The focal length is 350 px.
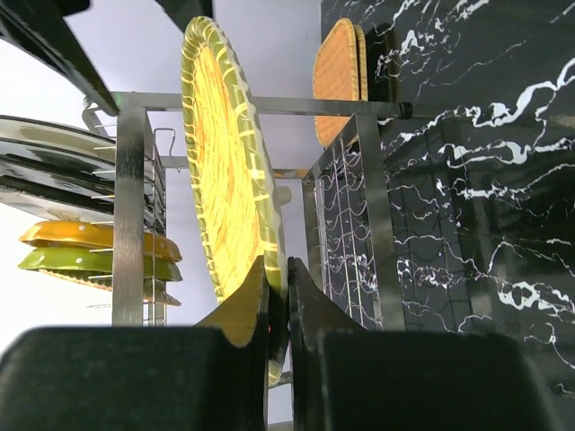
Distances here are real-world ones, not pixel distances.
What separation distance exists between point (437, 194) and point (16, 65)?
798 millimetres

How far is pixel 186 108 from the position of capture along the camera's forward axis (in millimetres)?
217

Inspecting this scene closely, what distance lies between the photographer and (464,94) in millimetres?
371

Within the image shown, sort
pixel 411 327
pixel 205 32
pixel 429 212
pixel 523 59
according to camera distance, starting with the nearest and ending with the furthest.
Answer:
1. pixel 205 32
2. pixel 523 59
3. pixel 429 212
4. pixel 411 327

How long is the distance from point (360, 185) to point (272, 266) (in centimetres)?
54.2

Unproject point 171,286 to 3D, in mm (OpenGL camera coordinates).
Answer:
(-249, -144, -738)

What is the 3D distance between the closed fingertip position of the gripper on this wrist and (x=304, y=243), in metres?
0.657

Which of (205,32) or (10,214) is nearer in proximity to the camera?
(205,32)

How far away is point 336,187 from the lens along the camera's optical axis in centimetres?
70.3

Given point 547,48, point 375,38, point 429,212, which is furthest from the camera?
point 375,38

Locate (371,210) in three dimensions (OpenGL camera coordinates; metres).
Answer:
(0.101, 0.010, -0.430)

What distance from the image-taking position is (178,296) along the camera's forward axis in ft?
2.436

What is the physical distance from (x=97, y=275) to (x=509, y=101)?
454mm

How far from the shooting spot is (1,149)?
0.374 m

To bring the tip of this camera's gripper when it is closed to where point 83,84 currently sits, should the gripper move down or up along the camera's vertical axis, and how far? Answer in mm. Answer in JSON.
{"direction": "up", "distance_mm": 100}

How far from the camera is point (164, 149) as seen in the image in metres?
0.740

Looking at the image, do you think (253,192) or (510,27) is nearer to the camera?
(253,192)

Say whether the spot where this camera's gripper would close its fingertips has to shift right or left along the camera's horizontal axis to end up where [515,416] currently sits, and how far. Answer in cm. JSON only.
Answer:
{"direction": "right", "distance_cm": 2.1}

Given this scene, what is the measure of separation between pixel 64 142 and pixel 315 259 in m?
0.469

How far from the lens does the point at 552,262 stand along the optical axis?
281 millimetres

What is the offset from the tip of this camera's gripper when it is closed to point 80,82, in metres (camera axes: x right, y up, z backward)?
(-0.124, 0.102, -0.060)

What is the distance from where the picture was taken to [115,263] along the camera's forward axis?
0.359 metres

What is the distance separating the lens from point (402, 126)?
0.490 metres

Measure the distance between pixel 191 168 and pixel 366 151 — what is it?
0.864 feet

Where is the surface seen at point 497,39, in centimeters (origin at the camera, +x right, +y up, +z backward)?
(19.7, 16.9, -32.8)

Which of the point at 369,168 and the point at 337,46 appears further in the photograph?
the point at 337,46

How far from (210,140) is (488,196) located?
0.923 ft
